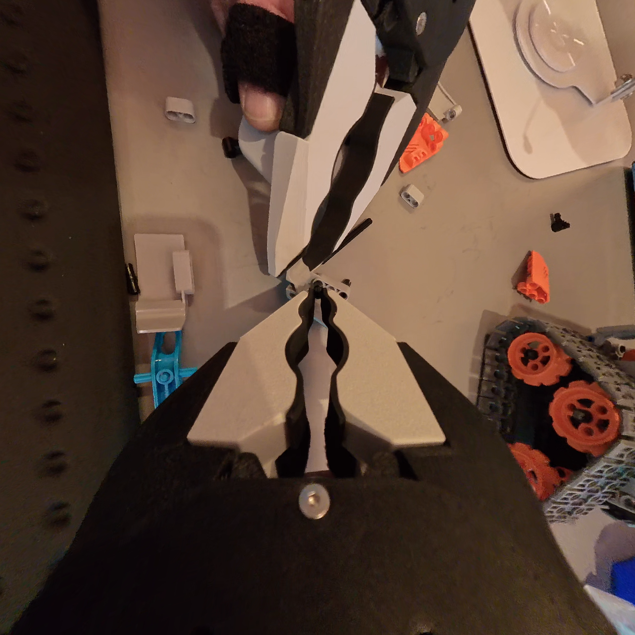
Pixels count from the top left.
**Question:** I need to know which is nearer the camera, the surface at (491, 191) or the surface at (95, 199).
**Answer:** The surface at (95, 199).

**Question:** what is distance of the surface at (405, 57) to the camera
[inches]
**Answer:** 4.5 in.

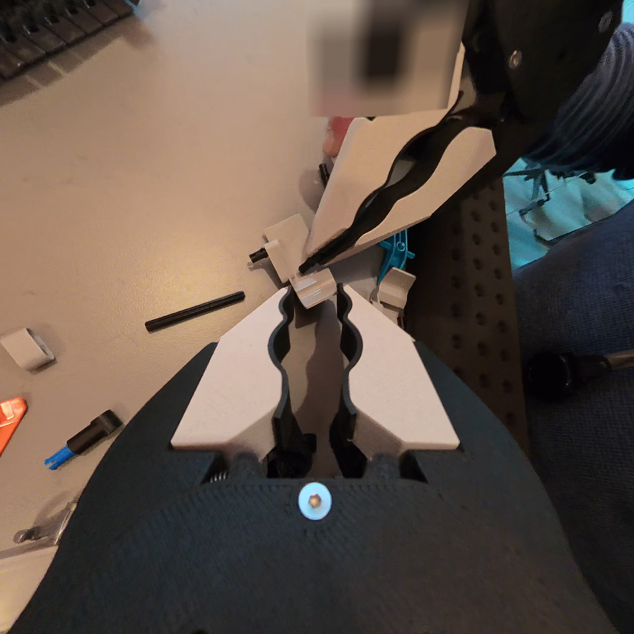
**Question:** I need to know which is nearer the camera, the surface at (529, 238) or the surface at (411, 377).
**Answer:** The surface at (411, 377).

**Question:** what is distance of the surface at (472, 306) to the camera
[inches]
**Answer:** 7.3 in.

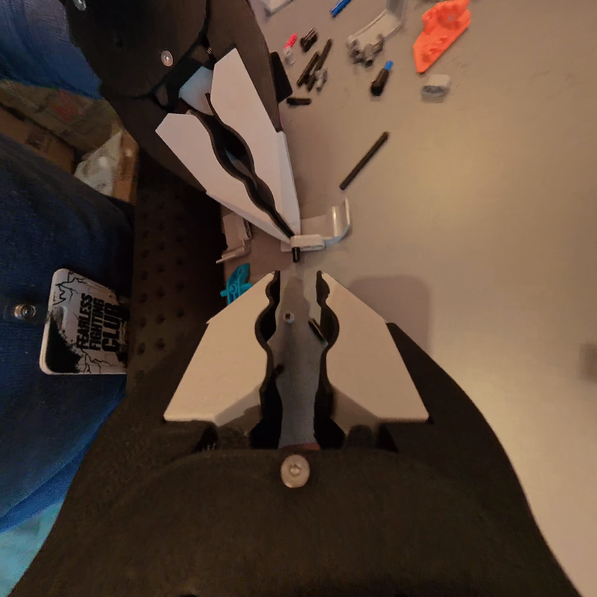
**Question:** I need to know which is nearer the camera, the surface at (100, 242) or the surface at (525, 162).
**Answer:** The surface at (525, 162).

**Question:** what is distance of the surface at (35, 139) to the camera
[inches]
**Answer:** 78.9 in.

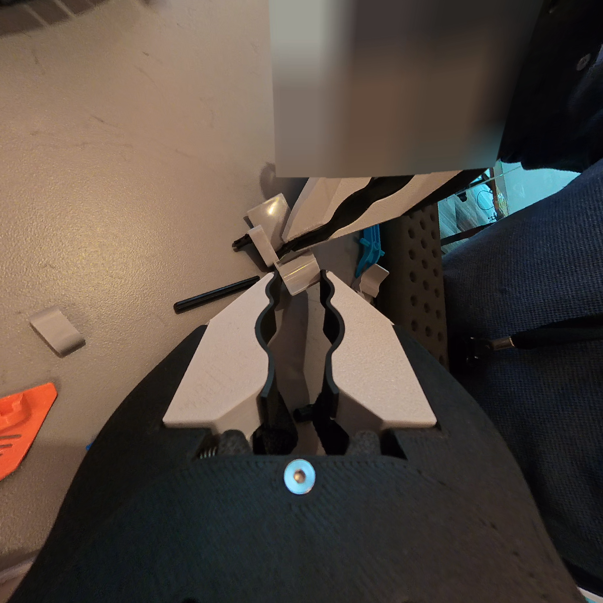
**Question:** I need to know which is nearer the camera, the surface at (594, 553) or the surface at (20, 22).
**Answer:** The surface at (20, 22).

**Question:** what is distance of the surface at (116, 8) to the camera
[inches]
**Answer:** 4.8 in.

